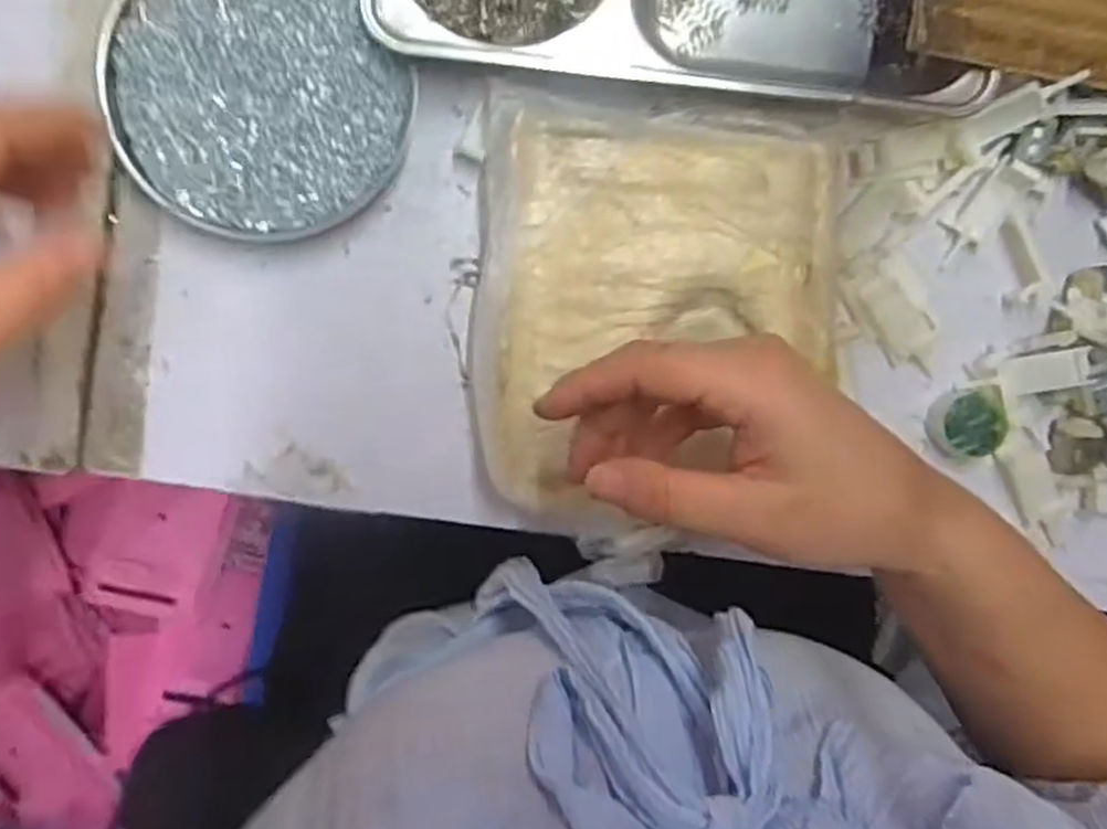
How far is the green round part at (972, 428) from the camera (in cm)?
42.6
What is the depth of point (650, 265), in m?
0.383
